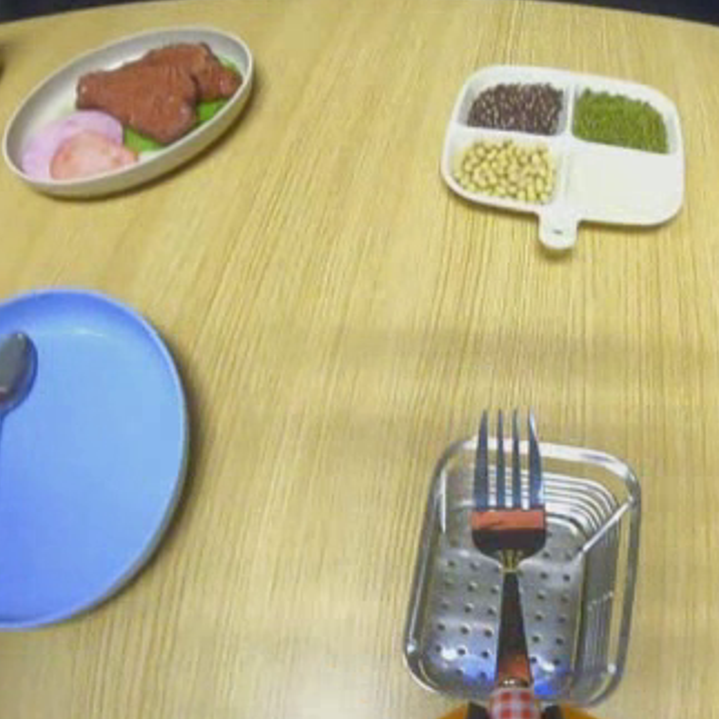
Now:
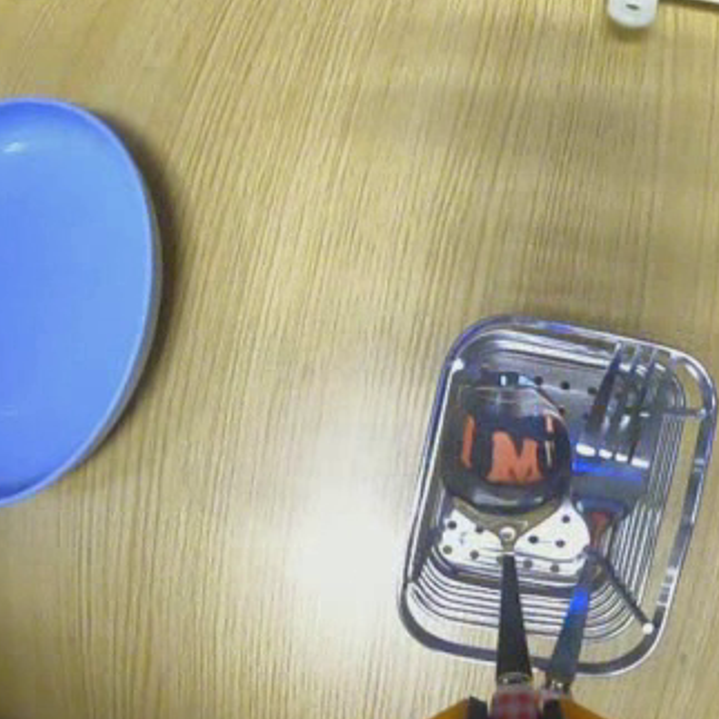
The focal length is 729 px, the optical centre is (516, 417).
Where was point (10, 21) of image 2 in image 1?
[49, 221]
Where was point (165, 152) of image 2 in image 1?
[190, 351]
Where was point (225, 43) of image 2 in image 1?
[238, 264]
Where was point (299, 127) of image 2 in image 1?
[300, 336]
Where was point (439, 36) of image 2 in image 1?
[409, 266]
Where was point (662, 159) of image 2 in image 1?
[589, 354]
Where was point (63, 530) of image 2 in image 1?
[80, 660]
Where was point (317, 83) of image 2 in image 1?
[313, 301]
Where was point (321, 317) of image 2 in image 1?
[321, 485]
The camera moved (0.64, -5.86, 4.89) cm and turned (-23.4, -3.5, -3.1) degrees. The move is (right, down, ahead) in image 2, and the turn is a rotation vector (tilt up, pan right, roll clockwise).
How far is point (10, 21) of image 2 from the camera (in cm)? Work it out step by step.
In image 1: (49, 221)
Lens distortion: too large to triangulate
Depth ≈ 27.0 cm
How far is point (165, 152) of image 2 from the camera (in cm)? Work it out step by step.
In image 1: (190, 351)
Lens distortion: too large to triangulate
Depth ≈ 27.2 cm
